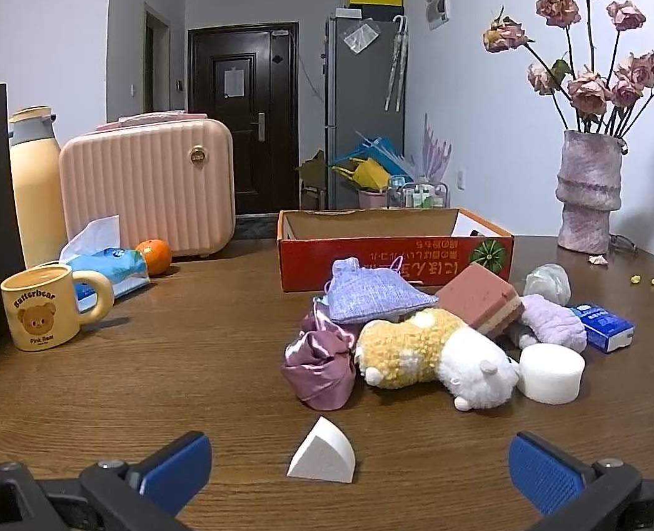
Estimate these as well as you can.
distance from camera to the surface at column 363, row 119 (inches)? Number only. 125.9
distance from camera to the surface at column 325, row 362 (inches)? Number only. 14.0
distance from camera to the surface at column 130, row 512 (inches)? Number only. 2.8
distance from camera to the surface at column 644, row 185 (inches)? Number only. 34.5
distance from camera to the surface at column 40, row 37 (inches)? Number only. 93.5
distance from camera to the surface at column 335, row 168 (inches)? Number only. 120.8
